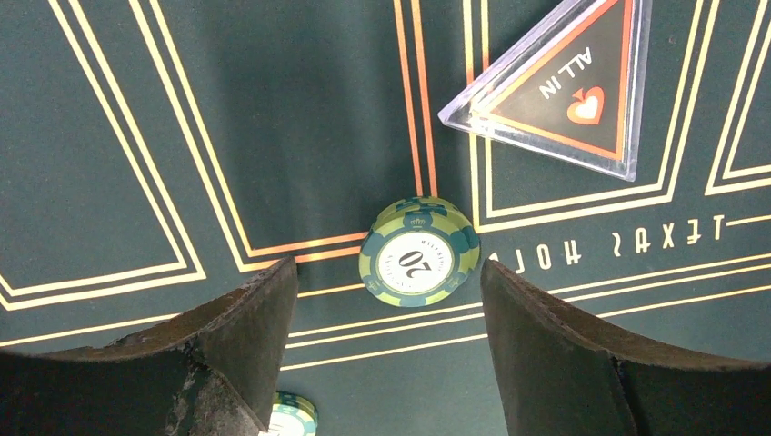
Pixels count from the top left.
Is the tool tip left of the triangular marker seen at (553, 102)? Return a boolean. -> True
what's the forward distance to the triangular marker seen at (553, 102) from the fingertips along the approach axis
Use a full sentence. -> For the fingertips to be even with the triangular marker seen at (553, 102), the arm must advance 23 millimetres.
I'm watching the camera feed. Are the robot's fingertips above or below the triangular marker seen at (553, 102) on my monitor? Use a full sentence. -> The robot's fingertips appear below the triangular marker seen at (553, 102) in the photo.
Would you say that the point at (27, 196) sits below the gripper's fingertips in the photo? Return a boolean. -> False.
